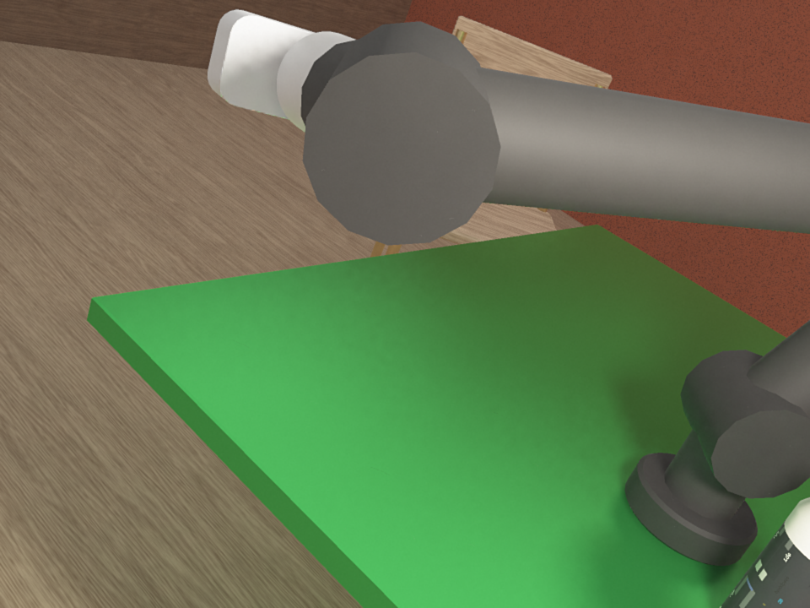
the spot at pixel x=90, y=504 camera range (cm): 141.6
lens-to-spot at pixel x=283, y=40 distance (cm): 53.6
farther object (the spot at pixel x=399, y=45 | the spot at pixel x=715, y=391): spot at pixel x=715, y=391
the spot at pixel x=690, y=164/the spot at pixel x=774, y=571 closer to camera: spot at pixel x=690, y=164
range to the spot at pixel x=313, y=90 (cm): 47.2
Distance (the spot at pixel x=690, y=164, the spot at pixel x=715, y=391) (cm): 34.4
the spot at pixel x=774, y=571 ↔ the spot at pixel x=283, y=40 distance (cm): 54.4
